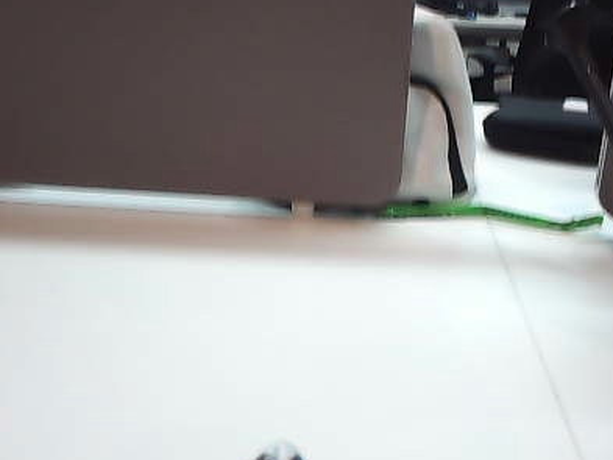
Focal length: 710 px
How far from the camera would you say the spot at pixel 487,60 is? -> It's about 139.3in away.
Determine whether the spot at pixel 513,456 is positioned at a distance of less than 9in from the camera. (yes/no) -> No.
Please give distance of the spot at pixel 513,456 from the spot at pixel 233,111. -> They're about 17.2in apart.
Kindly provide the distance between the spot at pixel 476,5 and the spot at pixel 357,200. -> About 132.8in apart.
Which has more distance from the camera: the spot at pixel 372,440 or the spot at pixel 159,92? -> The spot at pixel 159,92.
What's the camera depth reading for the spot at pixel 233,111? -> That's 28.0in.
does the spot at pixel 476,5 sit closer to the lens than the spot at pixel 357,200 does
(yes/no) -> No.
